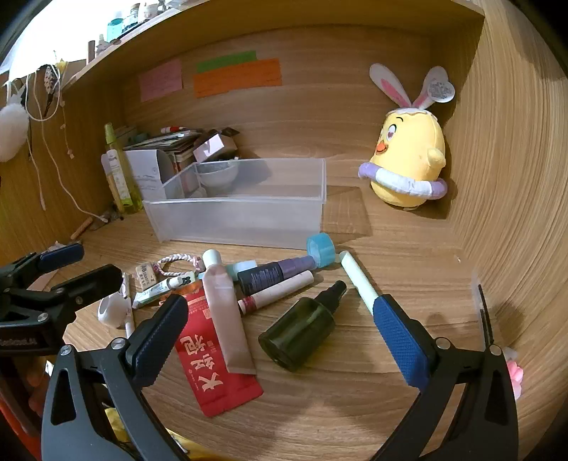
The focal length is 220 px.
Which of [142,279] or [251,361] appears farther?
[142,279]

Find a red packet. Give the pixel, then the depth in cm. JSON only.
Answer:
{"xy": [209, 358], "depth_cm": 16.1}

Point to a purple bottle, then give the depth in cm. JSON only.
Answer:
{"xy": [277, 273], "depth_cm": 22.4}

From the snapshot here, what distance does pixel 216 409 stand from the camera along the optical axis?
126mm

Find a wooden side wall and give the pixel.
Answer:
(515, 213)

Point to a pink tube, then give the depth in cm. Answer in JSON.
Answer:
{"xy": [227, 316], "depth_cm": 18.3}

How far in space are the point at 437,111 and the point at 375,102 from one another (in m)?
0.130

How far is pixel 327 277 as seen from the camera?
0.241 meters

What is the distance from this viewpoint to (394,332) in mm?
79

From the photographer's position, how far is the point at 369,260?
0.840ft

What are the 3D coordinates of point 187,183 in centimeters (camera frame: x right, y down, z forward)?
(-17.4, -9.8, 38.1)

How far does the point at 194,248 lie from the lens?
0.303 metres

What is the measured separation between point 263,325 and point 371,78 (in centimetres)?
46.0

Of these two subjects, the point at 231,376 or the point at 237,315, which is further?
the point at 237,315

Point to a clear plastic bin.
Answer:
[241,220]

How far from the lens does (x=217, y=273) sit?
223 millimetres

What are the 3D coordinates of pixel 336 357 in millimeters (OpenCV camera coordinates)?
(49, 105, 162)

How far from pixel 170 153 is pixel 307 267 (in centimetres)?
36.4

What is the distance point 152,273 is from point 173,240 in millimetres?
89

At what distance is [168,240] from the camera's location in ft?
1.066

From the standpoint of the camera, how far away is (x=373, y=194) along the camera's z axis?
39.7 cm

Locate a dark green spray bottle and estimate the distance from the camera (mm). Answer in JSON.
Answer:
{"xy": [302, 330], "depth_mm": 150}

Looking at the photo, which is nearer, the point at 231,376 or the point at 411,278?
the point at 231,376
